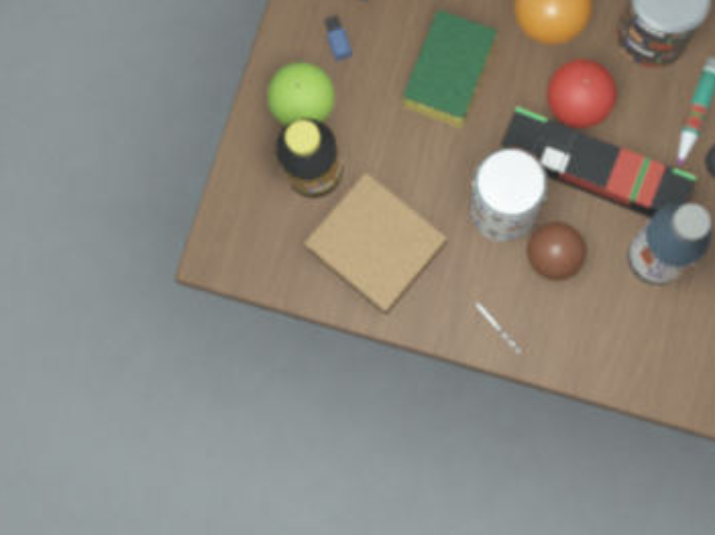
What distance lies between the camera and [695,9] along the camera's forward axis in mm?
1150

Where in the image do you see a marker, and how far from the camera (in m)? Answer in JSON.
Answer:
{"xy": [699, 106], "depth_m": 1.228}

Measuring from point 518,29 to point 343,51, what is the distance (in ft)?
0.60

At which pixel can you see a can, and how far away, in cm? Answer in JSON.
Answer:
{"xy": [508, 194], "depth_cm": 111.8}

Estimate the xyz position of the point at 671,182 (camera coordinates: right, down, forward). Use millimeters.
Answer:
(302, -82, 1196)

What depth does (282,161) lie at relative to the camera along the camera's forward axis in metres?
1.17

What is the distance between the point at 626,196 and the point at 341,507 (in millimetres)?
965

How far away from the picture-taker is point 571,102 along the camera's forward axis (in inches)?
47.07

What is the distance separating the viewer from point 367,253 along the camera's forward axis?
3.964ft

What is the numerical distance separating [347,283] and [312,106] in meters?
0.18

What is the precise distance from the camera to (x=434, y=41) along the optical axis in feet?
4.05

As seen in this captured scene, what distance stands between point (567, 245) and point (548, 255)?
0.77 inches

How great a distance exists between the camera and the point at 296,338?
2.05 m

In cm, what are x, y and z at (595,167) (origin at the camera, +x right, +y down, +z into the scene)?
(23.1, -9.7, 120.3)

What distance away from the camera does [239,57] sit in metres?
2.14

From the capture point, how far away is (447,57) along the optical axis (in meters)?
1.23
